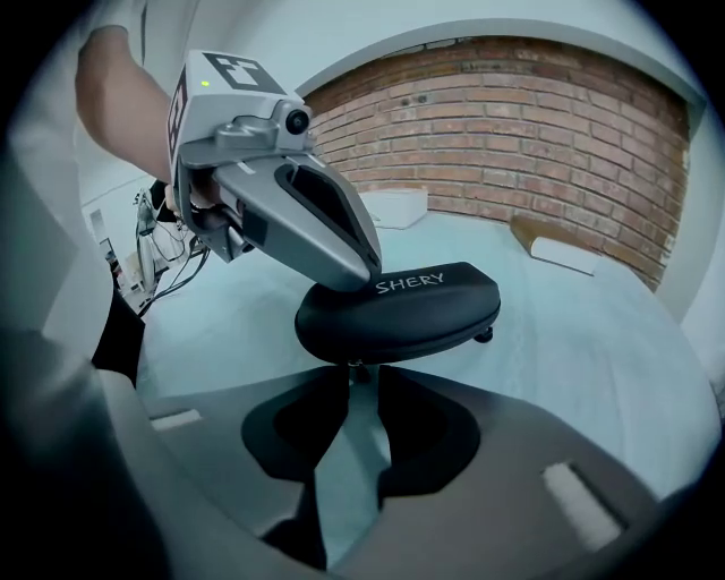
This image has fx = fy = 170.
camera depth of the case seen at [402, 309]: 99 mm
the point at [259, 308] camera range: 190 mm
distant one of the point at [283, 212], the point at [229, 249]: the point at [229, 249]
line length the point at [271, 221] to the case seen at [402, 309]: 86 mm
